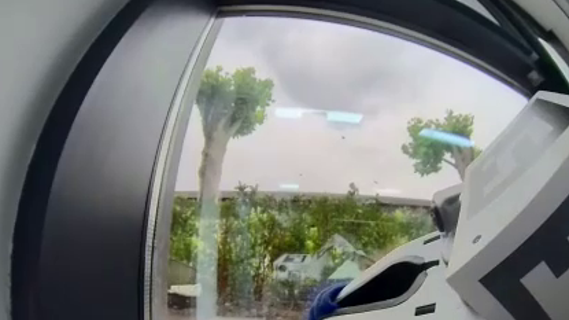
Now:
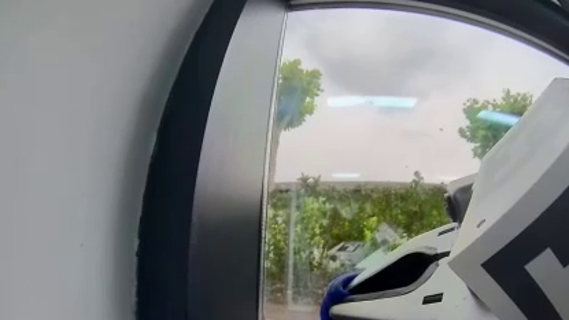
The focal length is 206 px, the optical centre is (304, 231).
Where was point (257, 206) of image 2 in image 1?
[140, 213]
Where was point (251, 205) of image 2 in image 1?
[134, 211]
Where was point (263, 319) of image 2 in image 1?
out of view
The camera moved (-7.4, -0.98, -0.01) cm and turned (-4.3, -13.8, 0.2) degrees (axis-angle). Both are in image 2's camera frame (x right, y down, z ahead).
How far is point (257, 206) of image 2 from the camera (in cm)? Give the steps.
Same point in image 1: (140, 213)
Lens distortion: too large to triangulate
Estimated depth: about 21.6 cm
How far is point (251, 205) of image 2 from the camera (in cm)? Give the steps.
Same point in image 1: (134, 211)
Lens distortion: too large to triangulate
Estimated depth: about 20.3 cm
